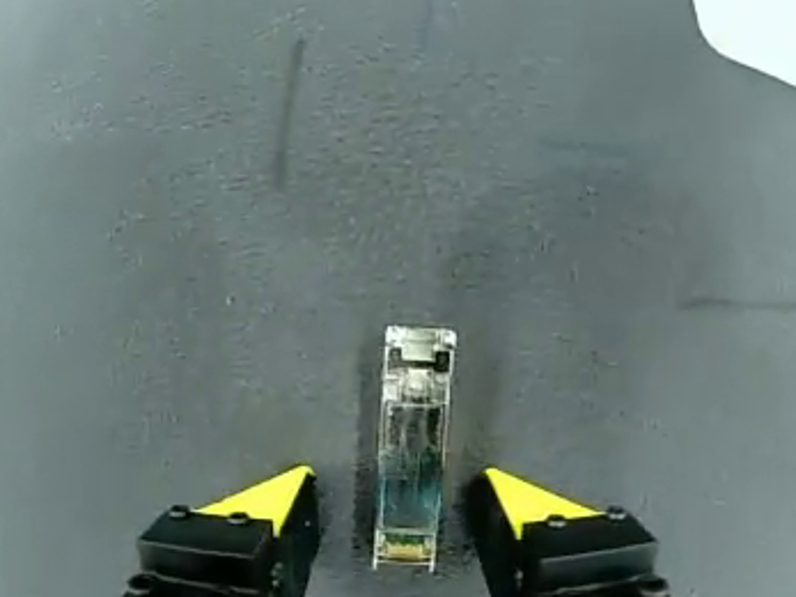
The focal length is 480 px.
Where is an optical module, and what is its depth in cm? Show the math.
Location: (414, 444)
Edges: (377, 445), (446, 450)
Span in the image = sqrt((446 - 377)**2 + (450 - 445)**2) = 69 px
True span ~ 1.5 cm
Distance = focal length * true span / span in the image = 480 * 1.5 / 69 = 10.4 cm
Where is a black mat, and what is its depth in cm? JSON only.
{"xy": [131, 194], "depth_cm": 10.9}
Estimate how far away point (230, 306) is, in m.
0.11
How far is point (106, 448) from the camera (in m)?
0.10
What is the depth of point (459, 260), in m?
0.11
